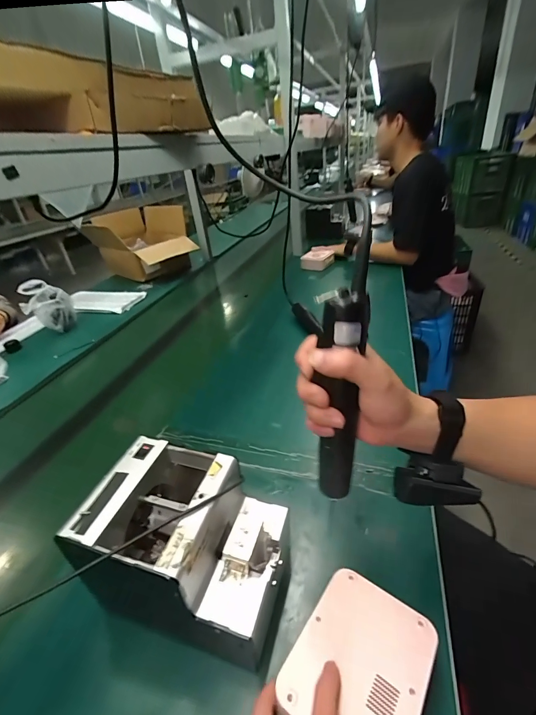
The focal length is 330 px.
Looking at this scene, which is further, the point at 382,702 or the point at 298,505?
the point at 298,505

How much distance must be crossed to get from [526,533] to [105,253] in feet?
6.265

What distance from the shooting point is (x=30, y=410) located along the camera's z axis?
0.817 meters

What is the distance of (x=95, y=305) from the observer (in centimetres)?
116.9

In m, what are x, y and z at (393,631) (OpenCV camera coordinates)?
(0.111, 0.243, 0.294)

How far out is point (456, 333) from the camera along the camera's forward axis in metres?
1.940

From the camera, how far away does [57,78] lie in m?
0.425

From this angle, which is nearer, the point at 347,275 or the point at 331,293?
the point at 331,293

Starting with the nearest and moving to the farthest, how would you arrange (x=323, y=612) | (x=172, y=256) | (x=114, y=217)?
(x=323, y=612) → (x=172, y=256) → (x=114, y=217)

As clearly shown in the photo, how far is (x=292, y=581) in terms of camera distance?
0.378 meters

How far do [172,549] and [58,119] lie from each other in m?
0.572

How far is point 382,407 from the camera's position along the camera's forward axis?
27.6 centimetres

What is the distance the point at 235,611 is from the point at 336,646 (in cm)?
9.0

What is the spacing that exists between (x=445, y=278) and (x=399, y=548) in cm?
123.1

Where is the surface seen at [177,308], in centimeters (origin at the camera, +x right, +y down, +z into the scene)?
(-35.7, -19.4, 130.9)

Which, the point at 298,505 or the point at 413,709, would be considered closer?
the point at 413,709

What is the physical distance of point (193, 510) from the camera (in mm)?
300

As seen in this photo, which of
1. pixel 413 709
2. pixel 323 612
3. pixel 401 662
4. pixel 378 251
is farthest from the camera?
pixel 378 251

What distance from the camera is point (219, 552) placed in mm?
332

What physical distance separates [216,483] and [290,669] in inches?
6.22

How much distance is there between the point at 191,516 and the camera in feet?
0.972

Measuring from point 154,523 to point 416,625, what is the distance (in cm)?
26.0

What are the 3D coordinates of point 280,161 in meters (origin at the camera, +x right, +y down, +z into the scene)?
(0.052, -0.842, 1.432)
